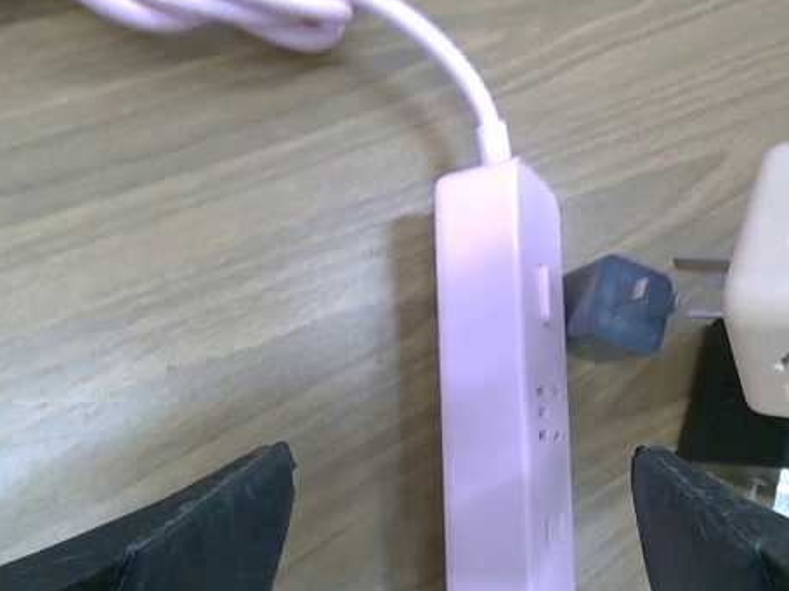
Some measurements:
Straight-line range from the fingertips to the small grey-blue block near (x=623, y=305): 9.1 centimeters.
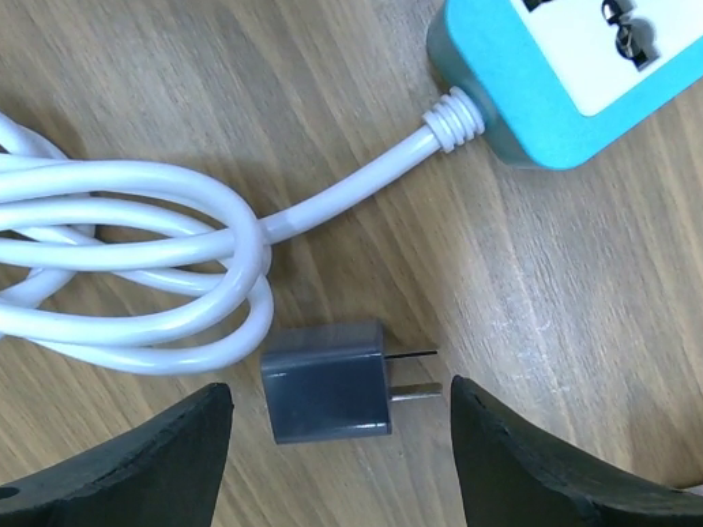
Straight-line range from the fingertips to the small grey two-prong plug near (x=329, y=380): 0.6 centimeters.
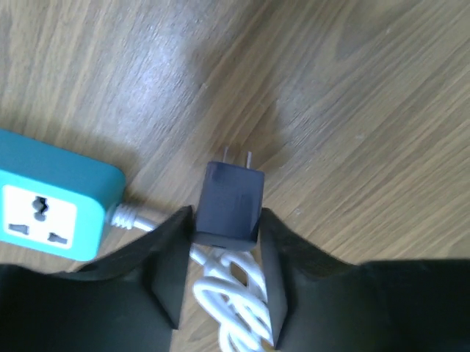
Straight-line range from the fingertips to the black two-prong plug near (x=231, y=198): 1.6 centimeters.
